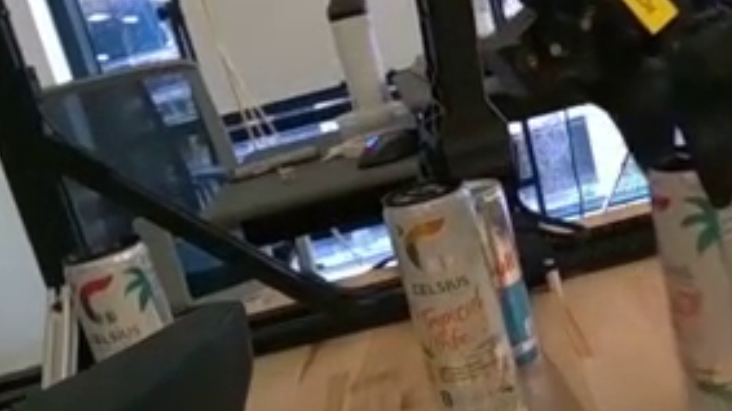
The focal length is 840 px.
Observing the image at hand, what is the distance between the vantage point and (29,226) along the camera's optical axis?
772mm

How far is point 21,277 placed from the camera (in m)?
3.52

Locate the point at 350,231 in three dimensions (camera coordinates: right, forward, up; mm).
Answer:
(-16, 1197, -36)

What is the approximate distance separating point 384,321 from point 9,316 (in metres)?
3.12

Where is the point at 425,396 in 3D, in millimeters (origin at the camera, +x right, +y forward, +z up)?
(45, 611, -139)

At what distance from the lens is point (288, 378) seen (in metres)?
0.72

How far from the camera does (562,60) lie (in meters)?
0.39

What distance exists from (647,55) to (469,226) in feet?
0.58

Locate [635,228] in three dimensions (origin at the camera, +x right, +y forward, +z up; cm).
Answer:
(26.7, 80.2, -2.3)

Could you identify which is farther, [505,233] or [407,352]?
[407,352]

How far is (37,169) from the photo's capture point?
0.76 m

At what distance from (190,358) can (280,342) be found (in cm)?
72.4

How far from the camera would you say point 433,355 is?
54.1 cm

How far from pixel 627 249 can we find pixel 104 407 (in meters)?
0.73

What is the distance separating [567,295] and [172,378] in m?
0.66

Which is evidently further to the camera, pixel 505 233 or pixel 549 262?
pixel 549 262

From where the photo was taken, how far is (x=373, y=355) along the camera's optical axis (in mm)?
719

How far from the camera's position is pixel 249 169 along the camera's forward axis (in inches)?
60.84

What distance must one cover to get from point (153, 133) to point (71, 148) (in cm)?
180.7

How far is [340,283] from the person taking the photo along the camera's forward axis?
0.85 m
